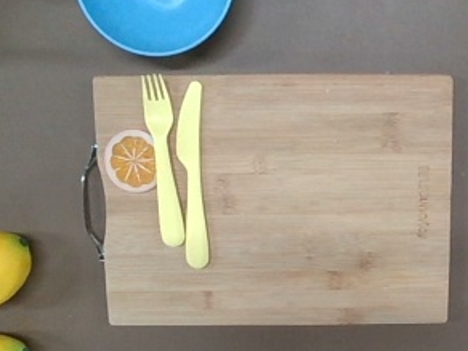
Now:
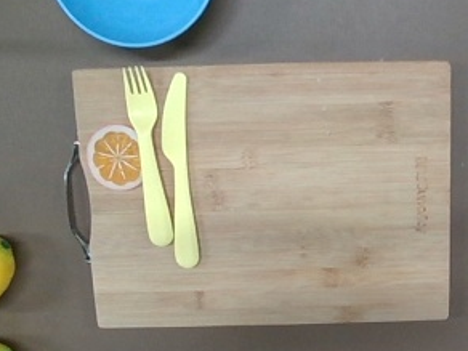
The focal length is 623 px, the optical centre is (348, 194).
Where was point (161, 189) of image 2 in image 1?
[174, 192]
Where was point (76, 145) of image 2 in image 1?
[94, 148]
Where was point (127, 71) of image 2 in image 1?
[145, 78]
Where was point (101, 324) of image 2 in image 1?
[112, 322]
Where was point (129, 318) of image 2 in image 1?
[139, 316]
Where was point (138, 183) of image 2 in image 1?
[153, 186]
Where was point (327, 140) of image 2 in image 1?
[334, 148]
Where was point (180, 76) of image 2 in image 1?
[196, 84]
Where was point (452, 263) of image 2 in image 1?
[452, 269]
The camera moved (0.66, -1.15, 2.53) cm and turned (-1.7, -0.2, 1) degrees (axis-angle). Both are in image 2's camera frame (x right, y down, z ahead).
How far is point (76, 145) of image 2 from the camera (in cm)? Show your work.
In image 1: (94, 148)
Lens distortion: small
Without the rotation = (94, 148) rotated by (1.7, 0.2, -1) degrees = (95, 134)
Disparity in x = 95 - 76 = 19 px
Pixels from centre = 95 - 348 = -253 px
Depth = (focal length · move right - pixels from centre · move ahead) / disparity = (623 · 0.66 - (-253) · 2.53) / 19 = (411.18 - (-640.09)) / 19 = 1051.27 / 19 = 55.3 cm
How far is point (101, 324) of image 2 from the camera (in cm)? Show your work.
In image 1: (112, 322)
Lens distortion: small
Without the rotation = (112, 322) rotated by (1.7, 0.2, -1) degrees = (118, 307)
Disparity in x = 118 - 101 = 17 px
Pixels from centre = 118 - 348 = -230 px
Depth = (focal length · move right - pixels from centre · move ahead) / disparity = (623 · 0.66 - (-230) · 2.53) / 17 = (411.18 - (-581.9)) / 17 = 993.08 / 17 = 58.4 cm
